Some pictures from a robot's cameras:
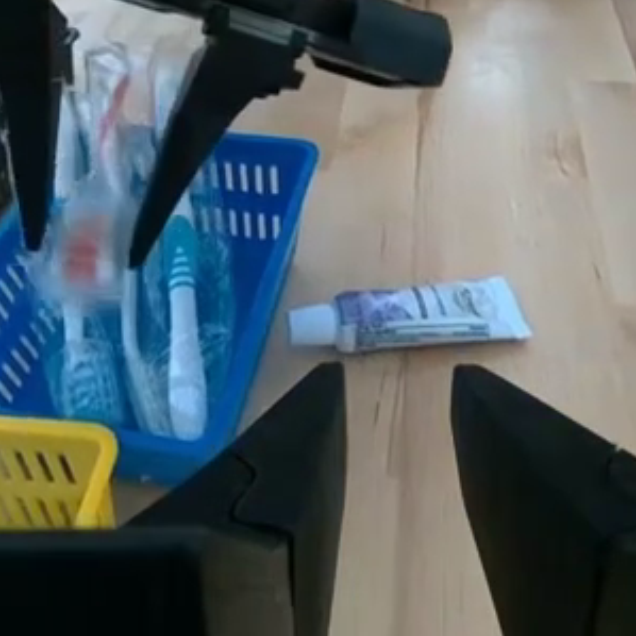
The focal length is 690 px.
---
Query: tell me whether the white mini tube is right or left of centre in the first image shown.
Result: right
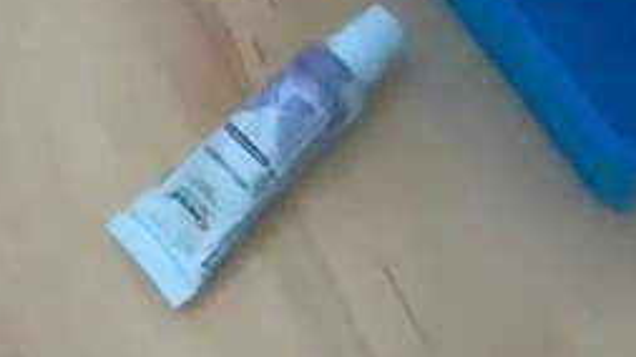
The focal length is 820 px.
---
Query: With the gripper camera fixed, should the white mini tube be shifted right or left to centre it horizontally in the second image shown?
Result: right
